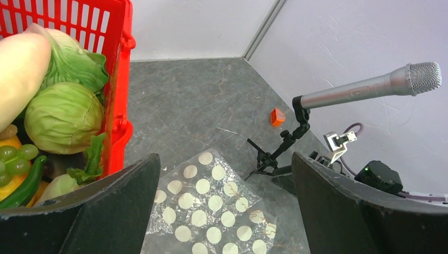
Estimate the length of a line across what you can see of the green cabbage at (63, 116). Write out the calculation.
True size ≈ 9.3 cm
Endpoints: (41, 150), (84, 87)
Size in the image = √((84 − 41)² + (150 − 87)²) = 76 px
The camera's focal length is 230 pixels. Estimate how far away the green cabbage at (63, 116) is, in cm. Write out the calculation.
Distance = focal length × true size / size in the image = 230 × 9.3 / 76 = 28.1 cm
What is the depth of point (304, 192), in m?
0.124
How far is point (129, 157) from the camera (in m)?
0.479
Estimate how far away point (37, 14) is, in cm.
38.2
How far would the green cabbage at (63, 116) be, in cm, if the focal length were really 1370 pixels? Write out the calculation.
Distance = focal length × true size / size in the image = 1370 × 9.3 / 76 = 167.6 cm
